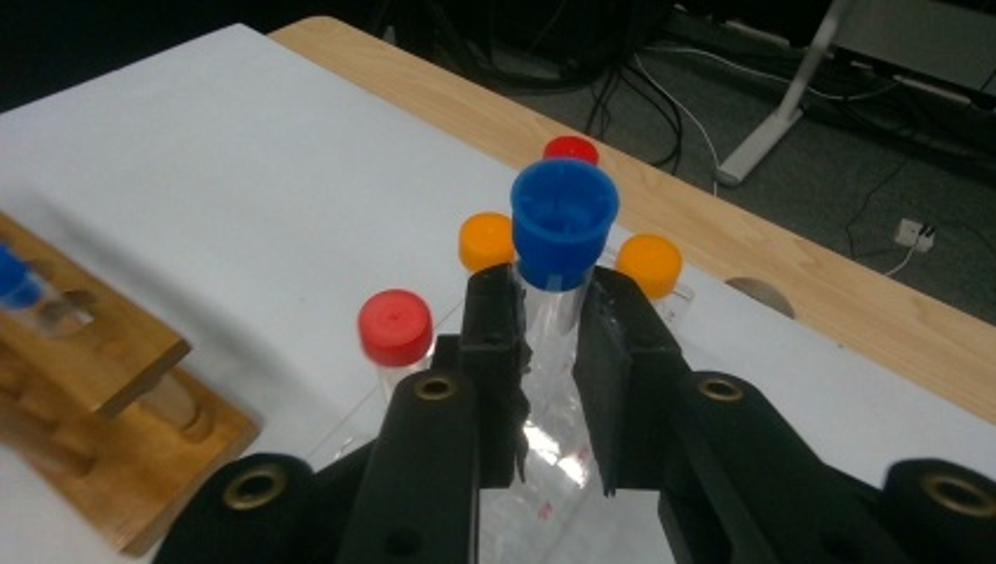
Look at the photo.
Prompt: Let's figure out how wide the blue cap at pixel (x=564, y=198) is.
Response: That'd be about 1.3 centimeters.

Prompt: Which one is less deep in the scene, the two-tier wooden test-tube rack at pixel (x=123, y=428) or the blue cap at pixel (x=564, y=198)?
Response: The blue cap is nearer the lens.

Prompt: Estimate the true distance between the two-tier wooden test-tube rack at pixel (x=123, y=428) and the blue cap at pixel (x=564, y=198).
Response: Around 25.8 centimeters, point to point.

